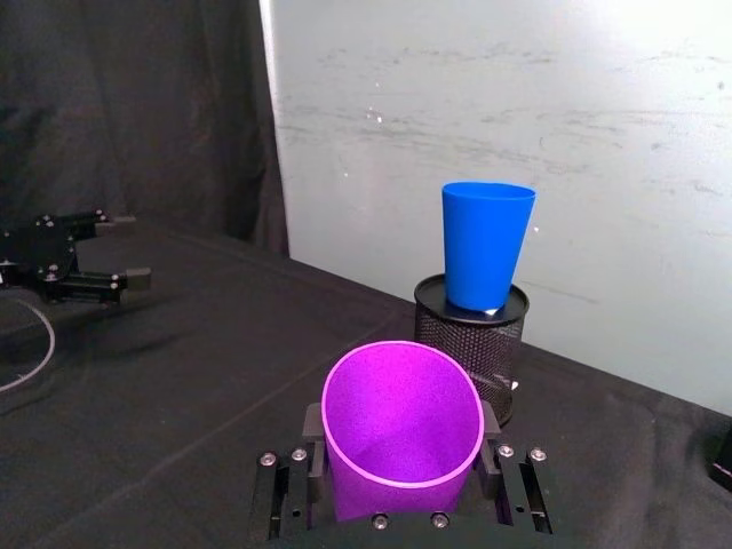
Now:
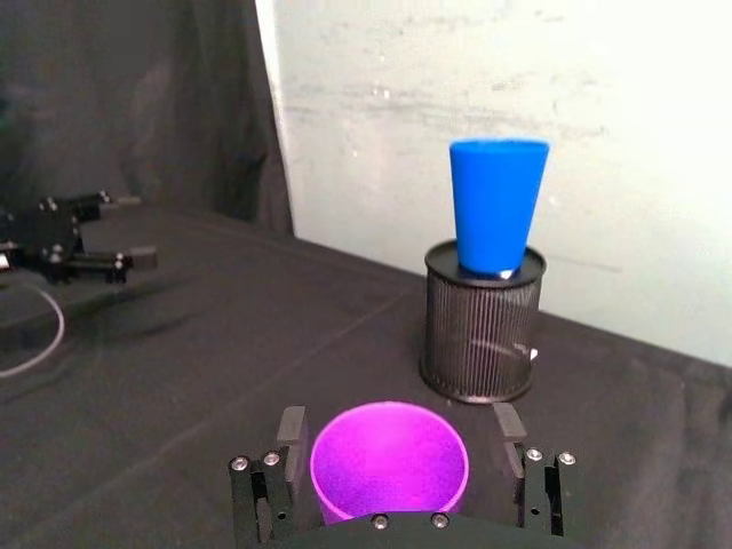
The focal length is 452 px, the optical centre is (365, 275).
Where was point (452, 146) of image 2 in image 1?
[445, 188]
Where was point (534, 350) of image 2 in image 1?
[515, 382]
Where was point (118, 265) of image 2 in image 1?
[113, 286]
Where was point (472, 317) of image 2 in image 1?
[458, 351]
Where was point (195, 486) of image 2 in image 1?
[183, 511]
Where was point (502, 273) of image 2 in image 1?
[488, 311]
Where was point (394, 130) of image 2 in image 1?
[385, 155]
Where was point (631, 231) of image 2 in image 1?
[610, 265]
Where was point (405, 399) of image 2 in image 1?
hidden
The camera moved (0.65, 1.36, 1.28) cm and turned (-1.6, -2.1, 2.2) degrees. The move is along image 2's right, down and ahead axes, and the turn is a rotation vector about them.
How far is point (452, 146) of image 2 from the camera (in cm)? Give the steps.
Same point in image 1: (445, 188)
Lens distortion: small
Without the rotation = (445, 188) rotated by (1.6, 2.1, -2.2) degrees = (459, 171)
Shift in y = 171 - 146 = 25 px
Pixels from centre = 171 - 275 = -104 px
Depth = (focal length * move down - pixels from centre * move ahead) / shift = (452 * 1.36 - (-104) * 1.28) / 25 = (614.72 - (-133.12)) / 25 = 747.84 / 25 = 29.9 cm
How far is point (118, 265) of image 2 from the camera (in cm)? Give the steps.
Same point in image 1: (113, 286)
Lens distortion: small
Without the rotation = (113, 286) rotated by (1.6, 2.1, -2.2) degrees = (135, 282)
Shift in x = 135 - 118 = 17 px
Pixels from centre = 135 - 365 = -230 px
Depth = (focal length * move right - pixels from centre * move ahead) / shift = (452 * 0.65 - (-230) * 1.28) / 17 = (293.8 - (-294.4)) / 17 = 588.2 / 17 = 34.6 cm
